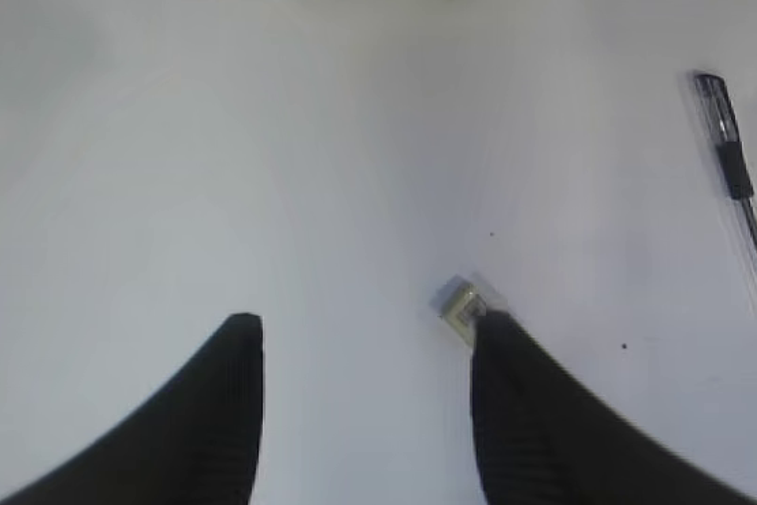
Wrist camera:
Query: Am I, at my fingertips, closer than 10 cm to the eraser at pixel 458,306? (Y/N)
Result: N
